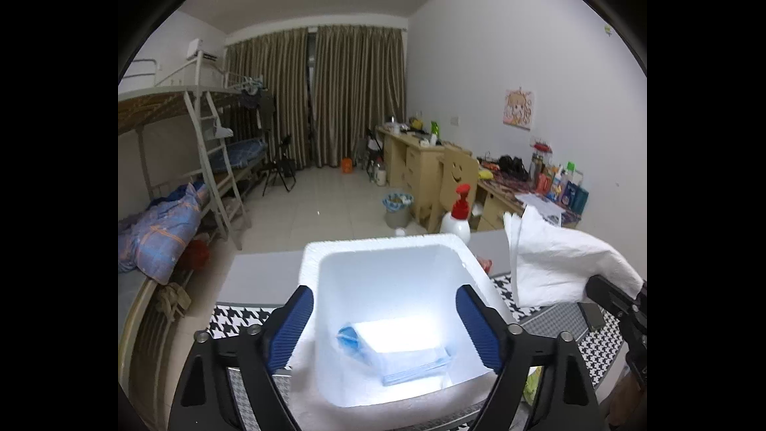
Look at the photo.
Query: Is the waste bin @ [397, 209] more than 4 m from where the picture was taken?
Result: no
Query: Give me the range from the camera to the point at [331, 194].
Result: 2.52 m
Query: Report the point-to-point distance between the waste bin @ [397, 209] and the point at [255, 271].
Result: 1.45 m
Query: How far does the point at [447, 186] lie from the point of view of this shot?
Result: 1.29 m
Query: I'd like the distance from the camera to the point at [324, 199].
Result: 2.37 m
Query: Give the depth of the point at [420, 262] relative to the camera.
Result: 0.23 m
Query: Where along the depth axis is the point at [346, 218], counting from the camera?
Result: 2.04 m
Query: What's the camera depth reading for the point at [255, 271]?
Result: 0.38 m
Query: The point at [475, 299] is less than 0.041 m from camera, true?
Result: no
